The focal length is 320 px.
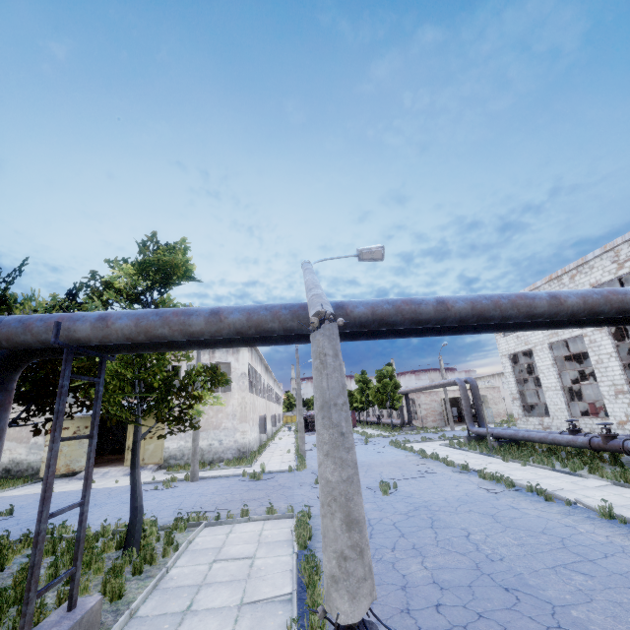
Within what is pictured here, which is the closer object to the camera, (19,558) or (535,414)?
(19,558)

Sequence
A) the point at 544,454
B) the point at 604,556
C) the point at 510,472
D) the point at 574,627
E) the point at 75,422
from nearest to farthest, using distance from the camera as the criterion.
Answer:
the point at 574,627 < the point at 604,556 < the point at 510,472 < the point at 544,454 < the point at 75,422

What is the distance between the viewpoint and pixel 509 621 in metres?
5.05

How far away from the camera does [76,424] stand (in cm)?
2386

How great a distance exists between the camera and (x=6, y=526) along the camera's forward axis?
40.3 ft

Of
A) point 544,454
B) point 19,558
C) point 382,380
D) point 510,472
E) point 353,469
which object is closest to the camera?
point 353,469

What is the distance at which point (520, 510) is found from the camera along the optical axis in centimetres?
993

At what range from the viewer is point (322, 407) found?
373 centimetres

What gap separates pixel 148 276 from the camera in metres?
10.7

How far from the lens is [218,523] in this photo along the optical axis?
10.6 metres

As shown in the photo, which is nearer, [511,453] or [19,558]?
[19,558]

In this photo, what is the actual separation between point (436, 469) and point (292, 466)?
9.32 metres

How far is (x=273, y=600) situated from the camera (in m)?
6.08

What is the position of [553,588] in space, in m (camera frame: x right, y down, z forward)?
(4.42, 5.06, 5.84)

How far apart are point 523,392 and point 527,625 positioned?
26.0 m

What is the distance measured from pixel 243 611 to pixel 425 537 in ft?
16.5

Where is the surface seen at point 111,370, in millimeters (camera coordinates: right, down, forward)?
(-5283, 1446, 8188)

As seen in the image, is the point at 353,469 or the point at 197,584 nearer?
the point at 353,469

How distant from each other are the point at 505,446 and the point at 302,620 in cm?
2095

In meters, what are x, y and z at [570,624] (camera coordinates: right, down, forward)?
(3.97, 4.81, 4.89)

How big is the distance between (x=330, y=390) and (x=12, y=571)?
10.9 metres

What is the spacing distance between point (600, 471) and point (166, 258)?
1871 centimetres

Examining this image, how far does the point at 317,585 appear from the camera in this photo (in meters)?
6.32
